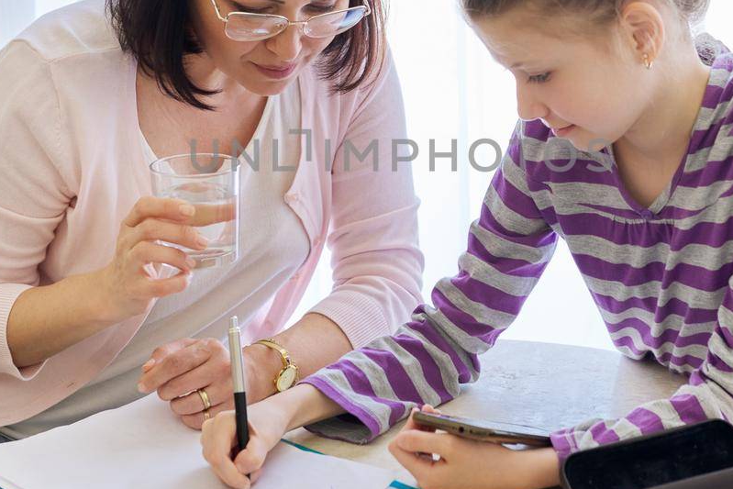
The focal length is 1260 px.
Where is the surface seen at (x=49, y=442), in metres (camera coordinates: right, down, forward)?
(-0.31, 0.19, 1.26)

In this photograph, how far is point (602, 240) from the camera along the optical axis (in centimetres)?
139

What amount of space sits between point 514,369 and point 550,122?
313 millimetres

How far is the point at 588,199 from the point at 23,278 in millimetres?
714

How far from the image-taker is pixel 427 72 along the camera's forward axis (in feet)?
7.51

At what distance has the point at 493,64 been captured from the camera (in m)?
2.19

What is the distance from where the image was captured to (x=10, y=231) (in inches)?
61.0

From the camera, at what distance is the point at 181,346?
139 centimetres

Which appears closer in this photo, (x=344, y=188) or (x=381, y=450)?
(x=381, y=450)

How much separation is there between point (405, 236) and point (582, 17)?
626 mm

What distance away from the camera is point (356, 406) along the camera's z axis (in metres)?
1.28

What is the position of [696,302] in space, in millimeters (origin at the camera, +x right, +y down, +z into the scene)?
(342, 60, 1306)

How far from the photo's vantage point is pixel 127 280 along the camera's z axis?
136cm

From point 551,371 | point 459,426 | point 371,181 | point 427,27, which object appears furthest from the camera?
point 427,27

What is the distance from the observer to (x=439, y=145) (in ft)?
7.56

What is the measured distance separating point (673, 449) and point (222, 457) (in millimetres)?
400

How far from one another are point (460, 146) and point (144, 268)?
1.03 metres

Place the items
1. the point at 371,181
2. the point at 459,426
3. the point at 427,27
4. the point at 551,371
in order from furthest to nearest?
the point at 427,27, the point at 371,181, the point at 551,371, the point at 459,426

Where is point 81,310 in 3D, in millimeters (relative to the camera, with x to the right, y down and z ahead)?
(-323, 74, 1451)

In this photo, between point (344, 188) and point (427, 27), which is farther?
point (427, 27)

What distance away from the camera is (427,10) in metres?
2.25

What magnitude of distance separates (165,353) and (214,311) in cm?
35

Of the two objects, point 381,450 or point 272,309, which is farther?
point 272,309
